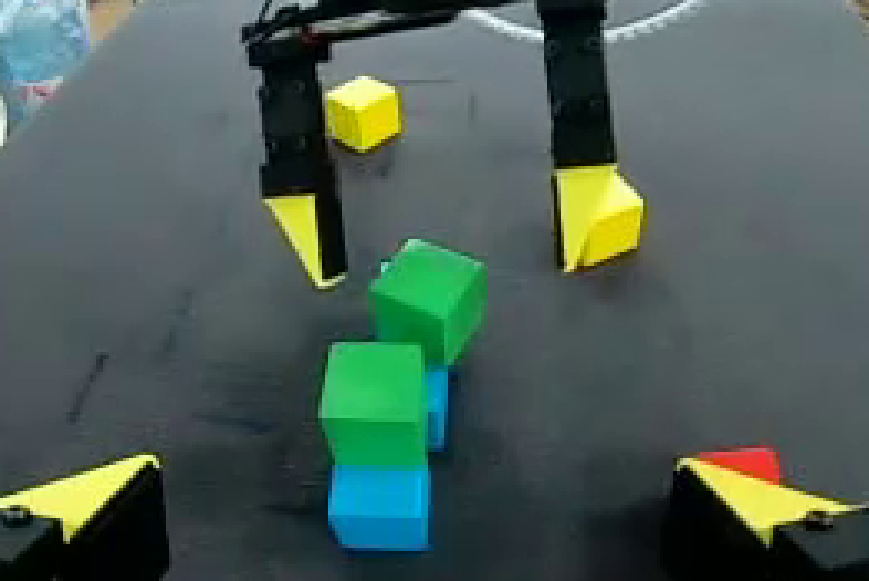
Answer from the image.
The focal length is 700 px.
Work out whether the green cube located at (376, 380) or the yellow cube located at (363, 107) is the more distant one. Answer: That would be the yellow cube.
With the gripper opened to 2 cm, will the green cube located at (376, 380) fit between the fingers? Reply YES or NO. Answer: NO
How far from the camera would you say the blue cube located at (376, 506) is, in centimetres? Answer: Close to 21.0 cm.
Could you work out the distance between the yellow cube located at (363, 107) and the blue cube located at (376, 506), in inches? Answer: It's about 9.5 in.
